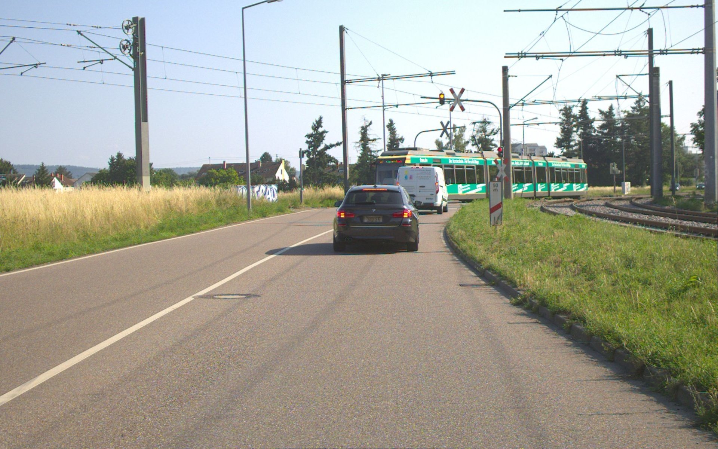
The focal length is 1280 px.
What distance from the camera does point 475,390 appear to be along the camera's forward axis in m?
9.43

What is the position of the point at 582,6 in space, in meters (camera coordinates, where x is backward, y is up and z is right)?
(-47.89, 7.92, 8.45)

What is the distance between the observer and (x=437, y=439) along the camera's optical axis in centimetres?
762

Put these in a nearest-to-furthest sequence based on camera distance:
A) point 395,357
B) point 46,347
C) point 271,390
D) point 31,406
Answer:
1. point 31,406
2. point 271,390
3. point 395,357
4. point 46,347

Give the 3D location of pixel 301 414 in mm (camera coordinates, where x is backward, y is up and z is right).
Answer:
(-8400, -1269, -358)

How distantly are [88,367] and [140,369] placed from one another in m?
0.44

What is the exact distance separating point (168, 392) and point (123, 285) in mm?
9964

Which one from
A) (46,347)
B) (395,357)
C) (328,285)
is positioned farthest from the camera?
(328,285)

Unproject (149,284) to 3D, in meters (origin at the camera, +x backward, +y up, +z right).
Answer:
(-19.21, -0.96, -3.11)

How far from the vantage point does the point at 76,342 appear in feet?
40.0

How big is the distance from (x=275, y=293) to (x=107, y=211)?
1961 centimetres

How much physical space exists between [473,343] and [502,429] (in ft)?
13.3

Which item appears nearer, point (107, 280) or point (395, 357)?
point (395, 357)

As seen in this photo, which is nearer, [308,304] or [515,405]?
[515,405]

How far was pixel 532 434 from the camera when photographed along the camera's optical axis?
779cm

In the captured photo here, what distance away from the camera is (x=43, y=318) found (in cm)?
1456

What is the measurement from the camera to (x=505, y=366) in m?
10.6

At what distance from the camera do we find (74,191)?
134 ft

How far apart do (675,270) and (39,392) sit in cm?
719

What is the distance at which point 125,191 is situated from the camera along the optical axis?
39.3 m

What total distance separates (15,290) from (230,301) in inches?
147

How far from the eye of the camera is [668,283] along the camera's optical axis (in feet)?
43.1

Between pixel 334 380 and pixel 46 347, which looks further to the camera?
pixel 46 347
